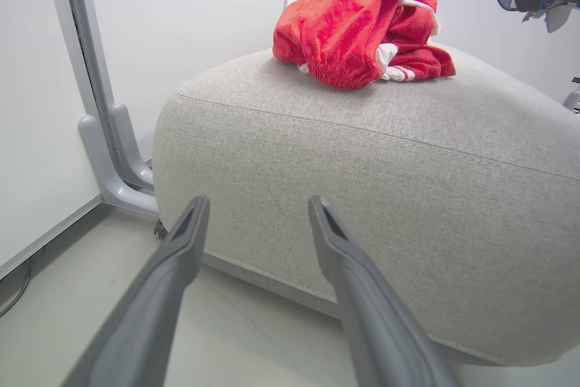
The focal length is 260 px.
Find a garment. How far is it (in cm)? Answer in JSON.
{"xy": [352, 41], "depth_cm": 25.1}
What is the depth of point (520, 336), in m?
0.247
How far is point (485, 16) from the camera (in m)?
0.948
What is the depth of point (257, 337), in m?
0.411
